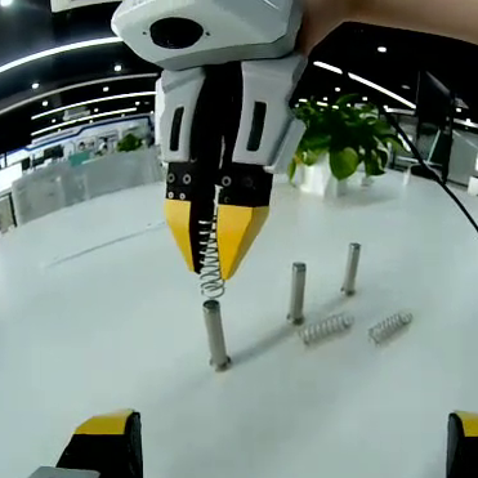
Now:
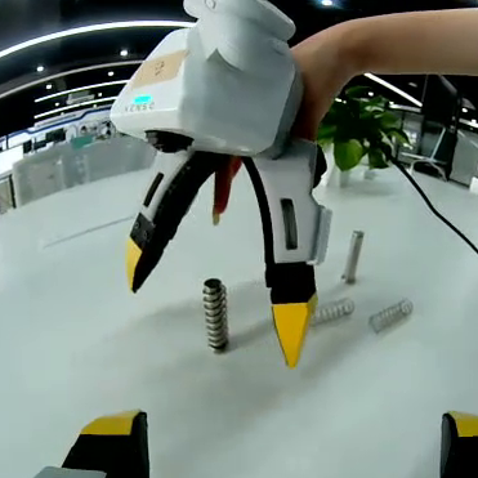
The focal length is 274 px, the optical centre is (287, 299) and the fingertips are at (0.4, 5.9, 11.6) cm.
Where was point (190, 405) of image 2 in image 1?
[194, 420]
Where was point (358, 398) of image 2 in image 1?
[361, 409]
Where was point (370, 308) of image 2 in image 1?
[370, 320]
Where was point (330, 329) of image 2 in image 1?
[331, 343]
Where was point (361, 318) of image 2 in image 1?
[361, 331]
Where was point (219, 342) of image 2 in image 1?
[221, 359]
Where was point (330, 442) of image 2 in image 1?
[334, 452]
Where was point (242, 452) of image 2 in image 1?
[247, 464]
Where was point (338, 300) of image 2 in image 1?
[337, 313]
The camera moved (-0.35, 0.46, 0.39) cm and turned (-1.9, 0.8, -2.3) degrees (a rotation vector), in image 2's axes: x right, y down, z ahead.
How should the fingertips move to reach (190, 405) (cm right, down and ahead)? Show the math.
Match in image 1: (194, 420)
Lens distortion: too large to triangulate
Depth by eye: about 15.7 cm
Right of the camera: about -6.2 cm
Down from the camera: about 6.7 cm
Offset = (right, down, depth) - fingertips = (-6.2, 6.7, 15.7) - (0.4, 5.9, 11.6) = (-6.6, 0.8, 4.1) cm
Would the fingertips close on that exact spot? no
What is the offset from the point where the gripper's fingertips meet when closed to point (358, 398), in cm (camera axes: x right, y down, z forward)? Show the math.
Match in image 1: (361, 409)
Lens distortion: too large to triangulate
Depth by eye: about 17.3 cm
Right of the camera: about 4.8 cm
Down from the camera: about 6.7 cm
Offset = (right, down, depth) - fingertips = (4.8, 6.7, 17.3) - (0.4, 5.9, 11.6) = (4.4, 0.8, 5.7) cm
Would the fingertips close on that exact spot? no
